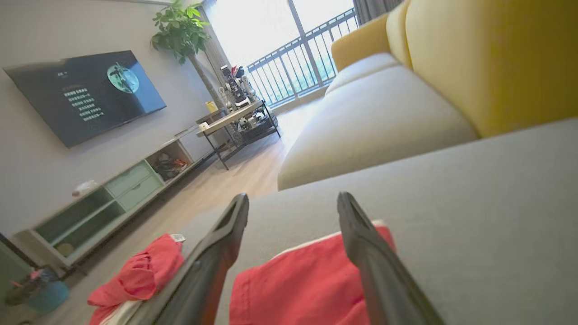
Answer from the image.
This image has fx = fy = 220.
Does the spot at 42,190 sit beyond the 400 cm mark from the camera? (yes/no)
No.
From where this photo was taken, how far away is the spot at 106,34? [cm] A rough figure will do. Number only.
217
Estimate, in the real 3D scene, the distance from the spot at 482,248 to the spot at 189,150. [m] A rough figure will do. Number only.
2.46
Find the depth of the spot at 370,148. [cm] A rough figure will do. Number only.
61
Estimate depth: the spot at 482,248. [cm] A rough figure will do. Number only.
20
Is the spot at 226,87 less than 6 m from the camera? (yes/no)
Yes.
